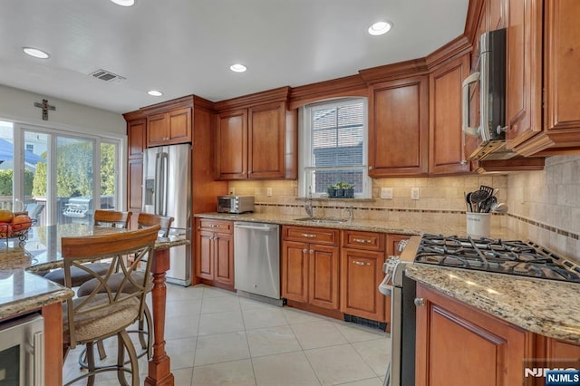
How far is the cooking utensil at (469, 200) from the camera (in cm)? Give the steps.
Edge pixels: (468, 192), (470, 212)
Real size ~ 14.7 cm
Apparent size = sqrt((470 - 468)**2 + (212 - 192)**2) = 20 px
Focal length ~ 280 px
Depth = focal length * real size / apparent size = 280 * 14.7 / 20 = 205.8 cm
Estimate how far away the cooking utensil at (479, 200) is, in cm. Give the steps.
Edge pixels: (479, 190), (479, 212)
Real size ~ 16.3 cm
Apparent size = 212 - 190 = 22 px
Depth = focal length * real size / apparent size = 280 * 16.3 / 22 = 207.5 cm
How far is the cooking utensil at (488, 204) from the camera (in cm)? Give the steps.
Edge pixels: (479, 210), (497, 199)
Real size ~ 15.2 cm
Apparent size = sqrt((497 - 479)**2 + (210 - 199)**2) = 21 px
Depth = focal length * real size / apparent size = 280 * 15.2 / 21 = 202.7 cm
